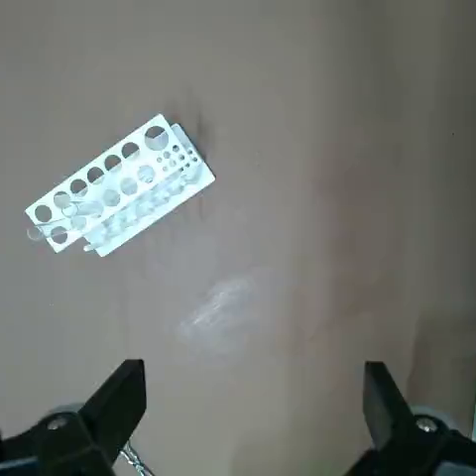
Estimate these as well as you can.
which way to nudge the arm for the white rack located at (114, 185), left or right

left

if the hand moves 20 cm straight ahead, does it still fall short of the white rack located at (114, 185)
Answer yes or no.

Yes

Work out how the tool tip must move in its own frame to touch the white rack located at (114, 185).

Left 20.6 cm, up 8.1 cm, forward 34.5 cm

